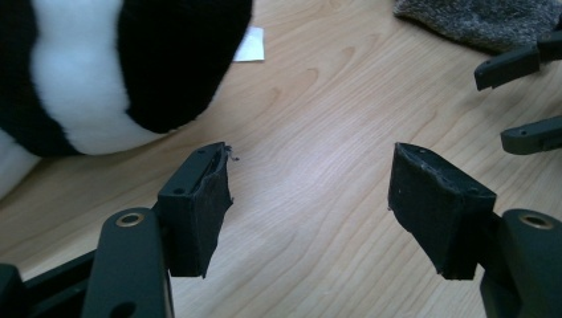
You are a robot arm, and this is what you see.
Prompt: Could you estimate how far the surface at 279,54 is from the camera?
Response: It's roughly 0.250 m from the lens.

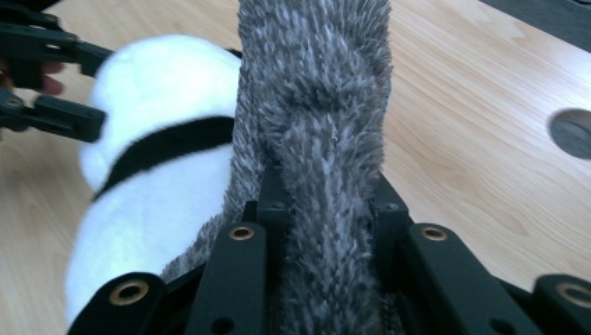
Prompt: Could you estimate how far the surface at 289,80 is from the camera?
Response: It's roughly 0.086 m from the lens.

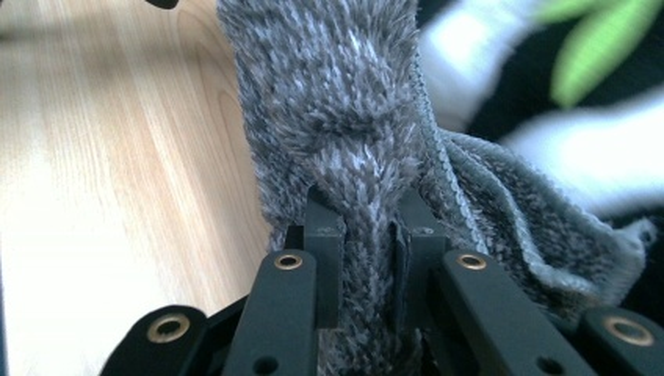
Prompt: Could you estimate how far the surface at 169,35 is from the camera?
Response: It's roughly 0.234 m from the lens.

